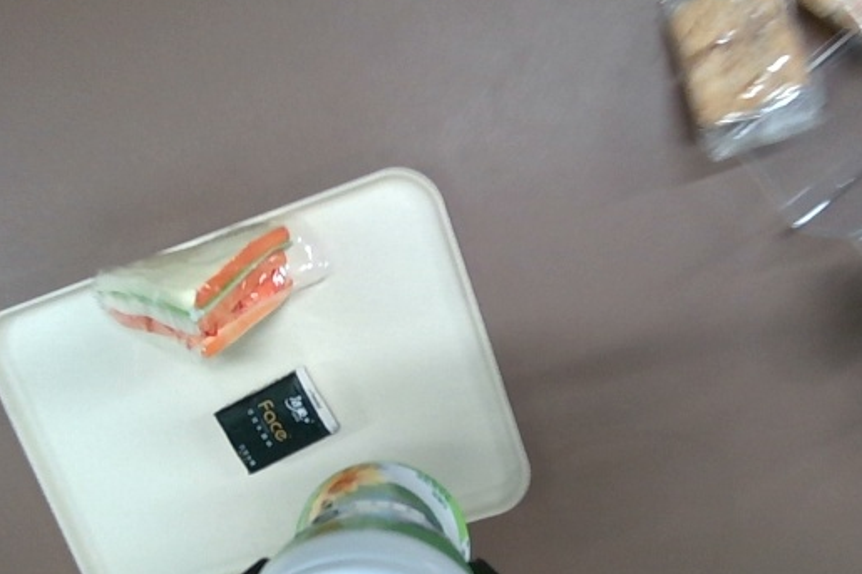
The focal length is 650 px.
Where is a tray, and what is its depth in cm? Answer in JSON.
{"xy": [161, 512], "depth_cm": 52.3}
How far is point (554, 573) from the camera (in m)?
0.505
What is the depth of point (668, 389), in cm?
46.8
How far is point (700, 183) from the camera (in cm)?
43.8
